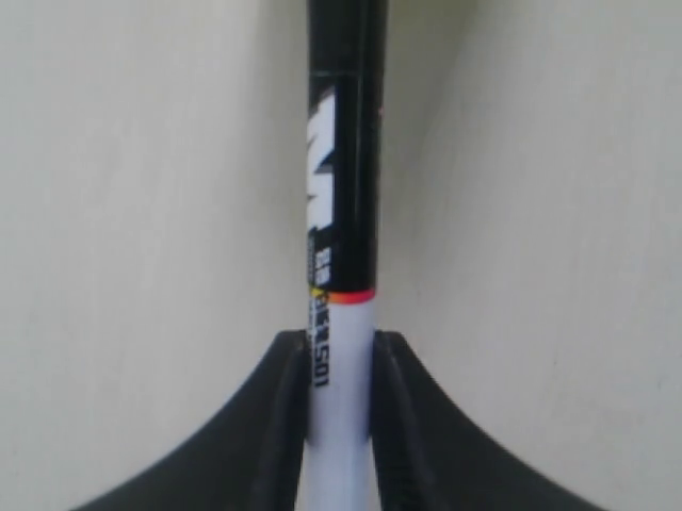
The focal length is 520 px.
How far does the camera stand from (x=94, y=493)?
0.636 ft

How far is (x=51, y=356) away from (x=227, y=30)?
12.7cm

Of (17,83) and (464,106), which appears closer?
(464,106)

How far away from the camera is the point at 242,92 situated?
0.151 metres

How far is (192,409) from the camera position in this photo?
178 millimetres

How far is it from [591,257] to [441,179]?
45mm

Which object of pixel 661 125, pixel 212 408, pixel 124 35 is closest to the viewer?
pixel 661 125

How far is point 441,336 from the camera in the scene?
15.5 cm

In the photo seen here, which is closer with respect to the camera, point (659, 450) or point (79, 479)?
point (659, 450)

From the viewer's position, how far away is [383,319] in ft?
0.516

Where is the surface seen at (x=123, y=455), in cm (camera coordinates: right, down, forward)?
(-7.6, 7.9, 18.7)

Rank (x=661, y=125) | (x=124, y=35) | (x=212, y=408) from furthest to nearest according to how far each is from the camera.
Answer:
(x=212, y=408), (x=124, y=35), (x=661, y=125)

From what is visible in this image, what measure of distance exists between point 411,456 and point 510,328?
8.8cm

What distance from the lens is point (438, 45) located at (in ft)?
0.455

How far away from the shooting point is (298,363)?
0.099 m

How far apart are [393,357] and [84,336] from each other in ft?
0.413

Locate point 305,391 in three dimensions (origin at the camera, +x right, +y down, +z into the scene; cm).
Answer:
(-0.7, 3.1, 10.2)

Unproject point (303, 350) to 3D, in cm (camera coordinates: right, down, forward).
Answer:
(-0.7, 2.3, 10.3)

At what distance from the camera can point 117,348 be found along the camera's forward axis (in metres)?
0.178

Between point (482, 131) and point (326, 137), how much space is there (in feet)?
0.211

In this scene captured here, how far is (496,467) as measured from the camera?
0.068 metres

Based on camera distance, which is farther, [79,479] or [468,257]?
[79,479]
